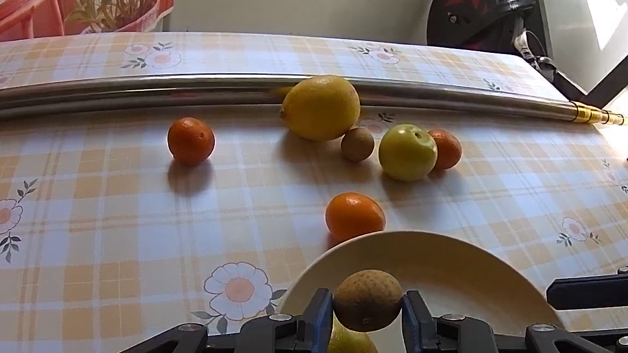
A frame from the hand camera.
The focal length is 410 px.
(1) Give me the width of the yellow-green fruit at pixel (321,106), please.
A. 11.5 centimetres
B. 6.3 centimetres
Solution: B
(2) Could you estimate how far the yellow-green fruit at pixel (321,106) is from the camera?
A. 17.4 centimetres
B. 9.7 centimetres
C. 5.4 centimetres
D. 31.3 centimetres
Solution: D
